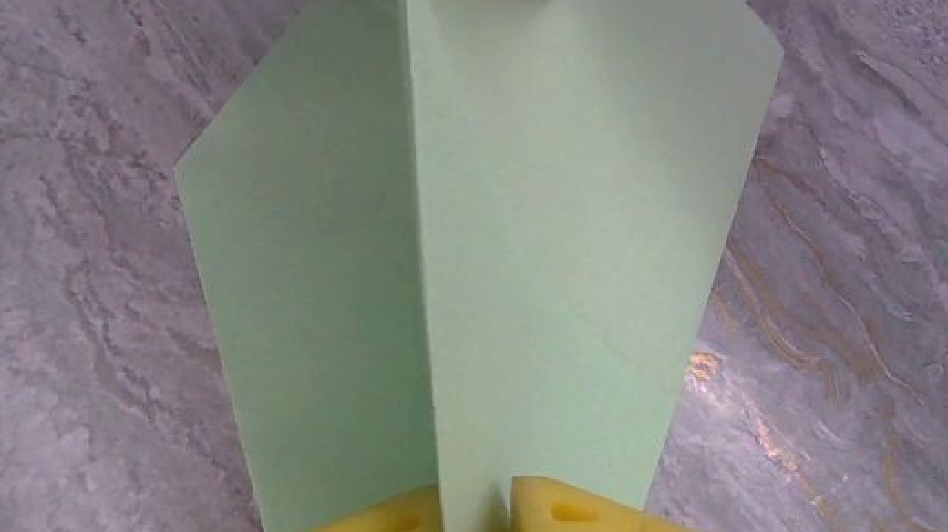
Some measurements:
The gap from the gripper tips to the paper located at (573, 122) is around 74 mm.
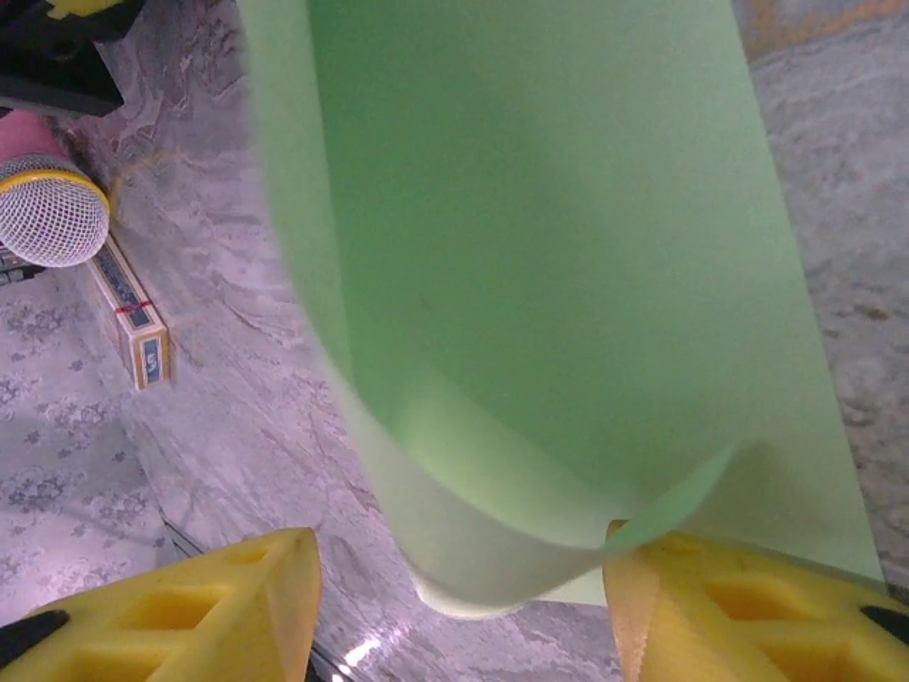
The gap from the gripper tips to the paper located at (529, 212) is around 58 mm.
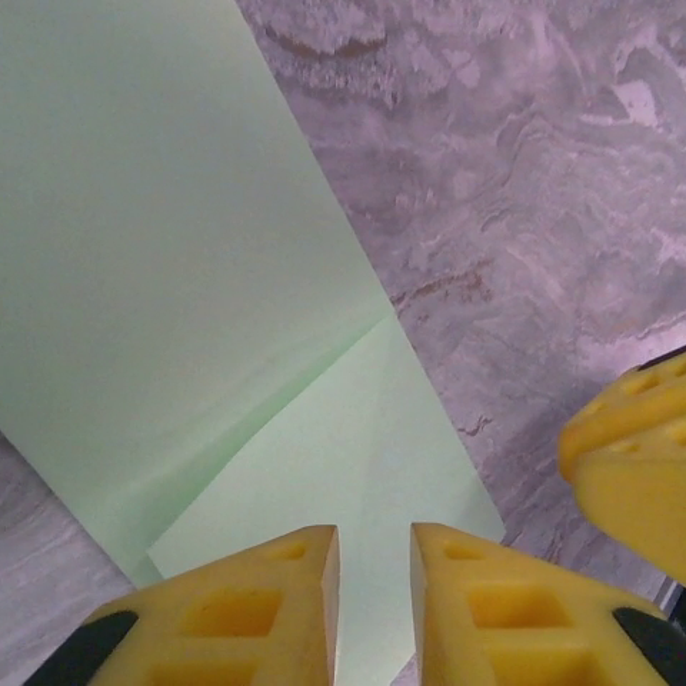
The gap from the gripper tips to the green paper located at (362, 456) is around 70 mm.
